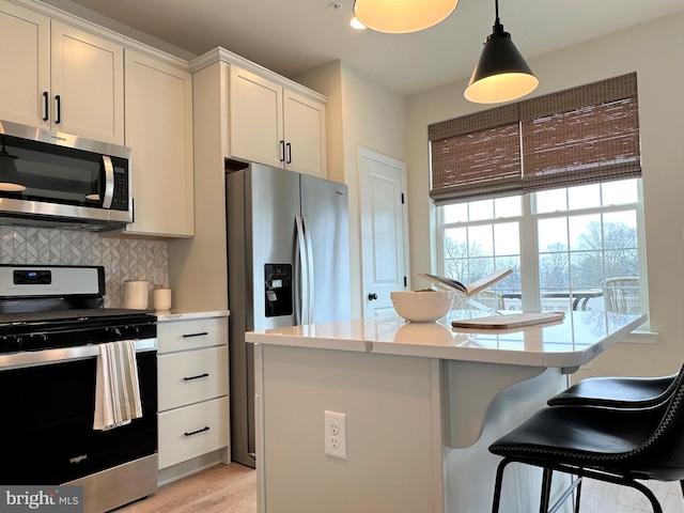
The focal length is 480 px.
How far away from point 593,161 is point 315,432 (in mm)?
3020

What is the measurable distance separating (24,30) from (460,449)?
103 inches

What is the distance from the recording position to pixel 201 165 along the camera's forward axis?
2945 millimetres

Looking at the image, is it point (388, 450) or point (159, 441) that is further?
point (159, 441)

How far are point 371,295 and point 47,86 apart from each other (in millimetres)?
2442

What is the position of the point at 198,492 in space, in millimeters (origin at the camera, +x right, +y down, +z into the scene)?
(-707, 1160, 2342)

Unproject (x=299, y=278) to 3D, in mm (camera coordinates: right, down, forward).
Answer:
(-260, 135, 2936)

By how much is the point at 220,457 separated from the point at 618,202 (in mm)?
3109

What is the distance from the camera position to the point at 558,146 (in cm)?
353

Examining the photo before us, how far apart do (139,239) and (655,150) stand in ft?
11.1

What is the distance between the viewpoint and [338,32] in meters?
3.19

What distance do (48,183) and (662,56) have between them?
371 centimetres

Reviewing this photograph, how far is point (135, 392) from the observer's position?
2.20 meters

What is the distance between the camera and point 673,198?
3.02 m

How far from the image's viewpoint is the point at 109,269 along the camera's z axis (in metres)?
2.83

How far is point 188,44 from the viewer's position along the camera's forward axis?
328 cm

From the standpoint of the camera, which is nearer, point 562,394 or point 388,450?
point 388,450

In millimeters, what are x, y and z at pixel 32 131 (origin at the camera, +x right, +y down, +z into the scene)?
(-1435, -577, 2207)

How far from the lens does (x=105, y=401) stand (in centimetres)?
208

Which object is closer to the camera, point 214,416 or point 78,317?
point 78,317

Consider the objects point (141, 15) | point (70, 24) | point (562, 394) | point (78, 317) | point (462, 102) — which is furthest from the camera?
point (462, 102)

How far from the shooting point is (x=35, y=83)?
7.55 feet

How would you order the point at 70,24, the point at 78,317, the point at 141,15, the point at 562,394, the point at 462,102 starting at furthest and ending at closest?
the point at 462,102, the point at 141,15, the point at 70,24, the point at 78,317, the point at 562,394
